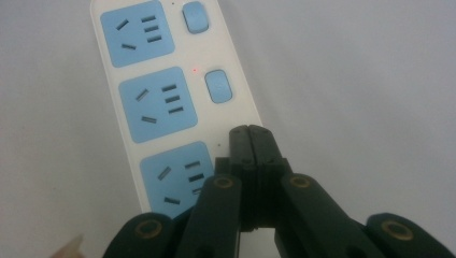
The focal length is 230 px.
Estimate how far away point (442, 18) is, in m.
0.176
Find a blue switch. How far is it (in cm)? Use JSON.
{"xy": [195, 15], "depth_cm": 13.2}
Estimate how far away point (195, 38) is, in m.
0.130
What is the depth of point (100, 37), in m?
0.127
